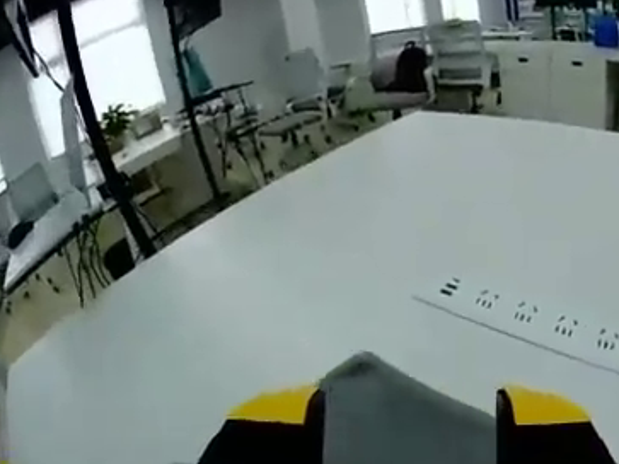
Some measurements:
Please report the distance between the lens and point <147, 55>. 388.4cm.
Estimate the real-world distance between point <534, 191> and the white table at <347, 243>. Write "NOT_FOUND" for anything that's not in the picture. 28.5cm.
Which one's nearer, point <185, 418> or the white power strip at <551, 331>? Write "NOT_FOUND" for anything that's not in the picture. The white power strip at <551, 331>.
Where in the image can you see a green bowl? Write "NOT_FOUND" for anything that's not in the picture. NOT_FOUND
